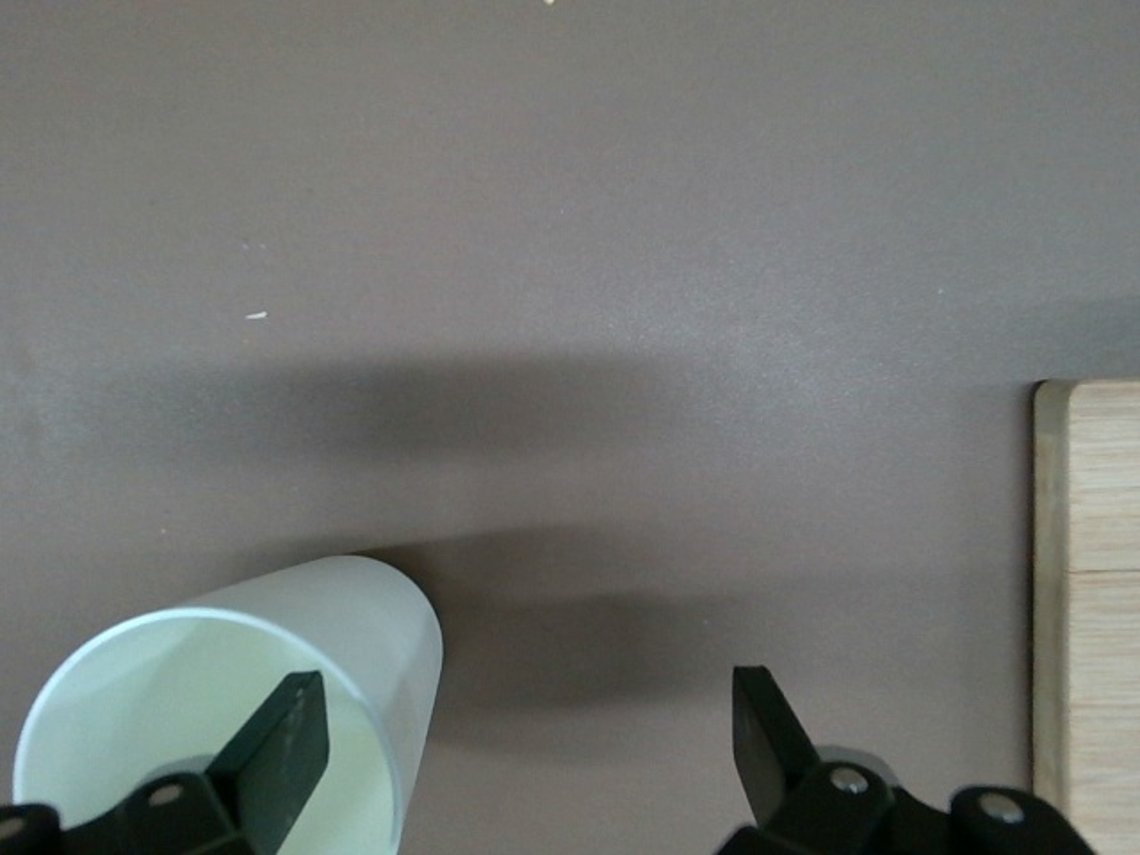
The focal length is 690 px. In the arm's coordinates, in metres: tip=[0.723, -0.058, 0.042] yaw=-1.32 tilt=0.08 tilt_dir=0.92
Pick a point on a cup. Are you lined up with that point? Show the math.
Cup: pixel (155, 693)
Where the gripper would land: (544, 621)
Offset right in the picture ≈ -0.088 m
Offset up in the picture ≈ -0.001 m
Picture right, in the arm's axes = (cos(yaw), sin(yaw)) = (cos(-1.32), sin(-1.32)) = (0.248, -0.969)
Picture up, in the arm's axes = (-sin(yaw), cos(yaw)) = (0.969, 0.248)
Move = offset right × picture right + offset up × picture up = -0.088 × (0.248, -0.969) + (-0.001) × (0.969, 0.248) = (-0.023, 0.085) m
Goal = tip + move = (0.723, -0.058) + (-0.023, 0.085) = (0.700, 0.027) m
Distance to move = √((-0.023)² + 0.085²) = 0.088 m
Lined up (within 0.02 m)? 0.088 ≥ 0.02, so no
